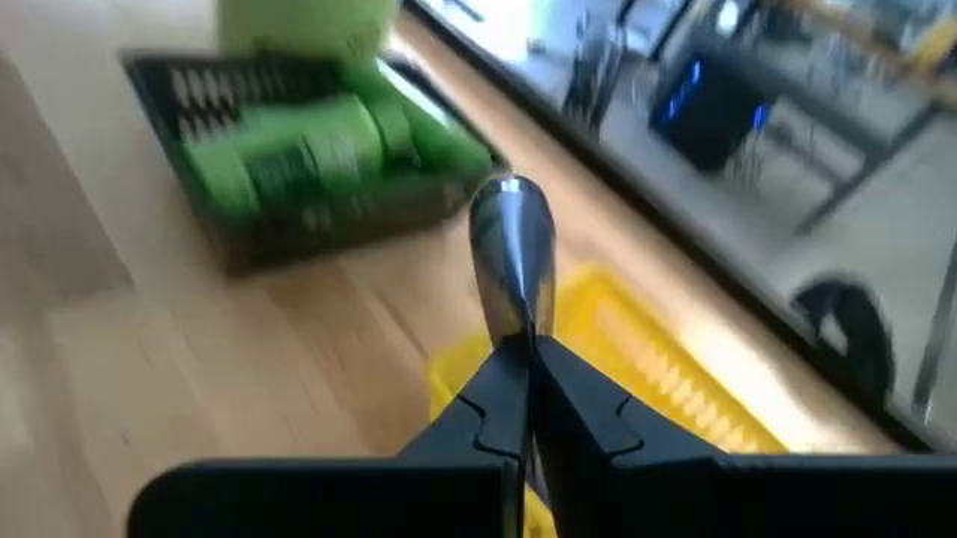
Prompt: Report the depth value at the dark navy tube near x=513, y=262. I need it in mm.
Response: I'd say 115 millimeters.

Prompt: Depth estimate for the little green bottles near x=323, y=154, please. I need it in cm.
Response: Close to 20.6 centimeters.

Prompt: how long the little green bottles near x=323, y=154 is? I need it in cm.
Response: Estimated 9.5 centimeters.

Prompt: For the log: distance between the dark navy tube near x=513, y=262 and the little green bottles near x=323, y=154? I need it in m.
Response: roughly 0.128 meters

